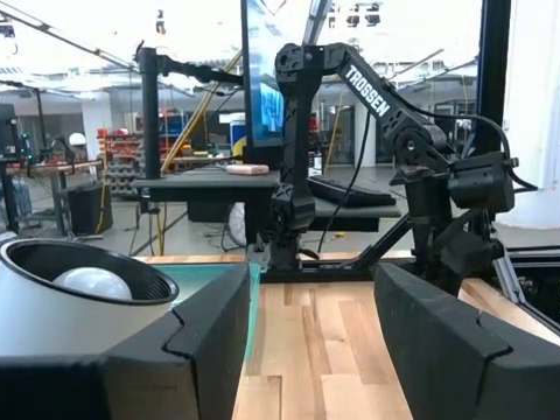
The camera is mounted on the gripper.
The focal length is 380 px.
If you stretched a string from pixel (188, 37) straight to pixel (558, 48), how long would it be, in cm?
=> About 347.3cm apart.
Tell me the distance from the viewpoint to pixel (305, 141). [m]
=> Depth: 0.651m.
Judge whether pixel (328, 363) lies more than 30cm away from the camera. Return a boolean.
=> true
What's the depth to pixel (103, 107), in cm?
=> 442.5cm or so.
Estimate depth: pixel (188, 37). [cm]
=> Estimated at 415.5cm.
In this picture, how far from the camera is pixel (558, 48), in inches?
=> Roughly 116.3in from the viewpoint.
